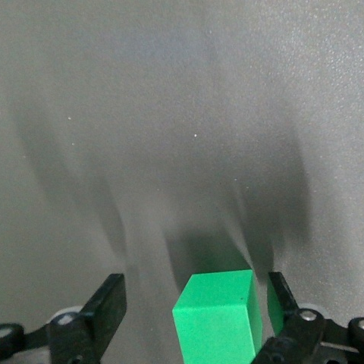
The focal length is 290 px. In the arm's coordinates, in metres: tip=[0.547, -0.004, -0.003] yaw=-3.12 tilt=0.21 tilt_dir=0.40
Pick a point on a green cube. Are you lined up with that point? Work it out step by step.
Green cube: pixel (217, 319)
Spot straight below the gripper: (197, 296)
Offset right in the picture ≈ 0.018 m
Offset up in the picture ≈ 0.014 m (measured in the arm's xy plane; from this camera angle, the point appears below the landing spot)
Picture right, in the arm's axes = (cos(yaw), sin(yaw)) = (cos(-3.12), sin(-3.12)) = (-1.000, -0.022)
Picture up, in the arm's axes = (-sin(yaw), cos(yaw)) = (0.022, -1.000)
Move = offset right × picture right + offset up × picture up = 0.018 × (-1.000, -0.022) + 0.014 × (0.022, -1.000) = (-0.018, -0.014) m
New position = tip + move = (0.547, -0.004) + (-0.018, -0.014) = (0.529, -0.018) m
Length of the move = √((-0.018)² + (-0.014)²) = 0.023 m
Lined up (within 0.02 m)? 0.023 ≥ 0.02, so no
